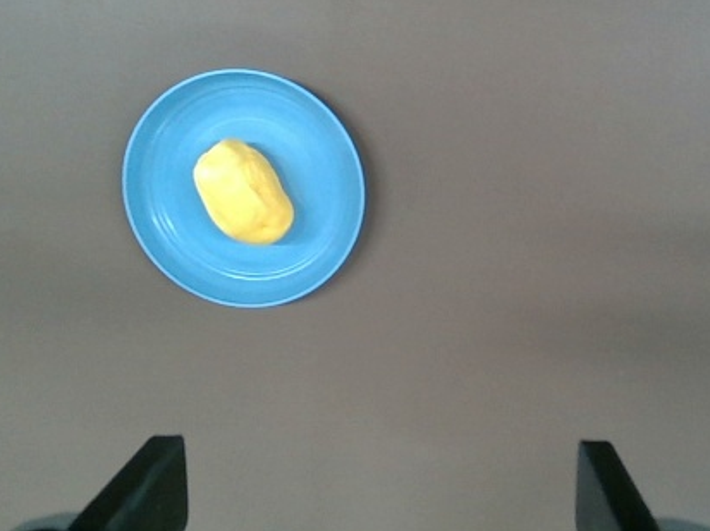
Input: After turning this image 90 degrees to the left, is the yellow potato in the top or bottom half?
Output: bottom
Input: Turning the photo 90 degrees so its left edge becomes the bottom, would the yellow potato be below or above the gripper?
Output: below
